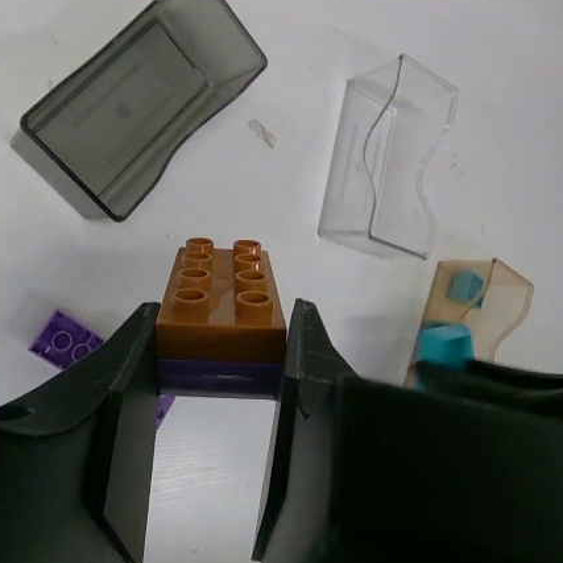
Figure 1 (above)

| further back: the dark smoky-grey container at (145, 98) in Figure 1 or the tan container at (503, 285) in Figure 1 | The tan container |
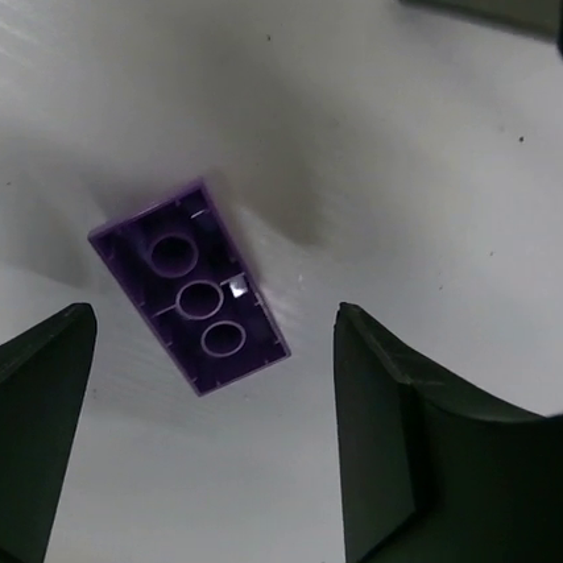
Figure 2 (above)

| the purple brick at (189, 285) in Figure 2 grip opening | 3.0 centimeters |
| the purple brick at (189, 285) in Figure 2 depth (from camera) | 13.9 centimeters |
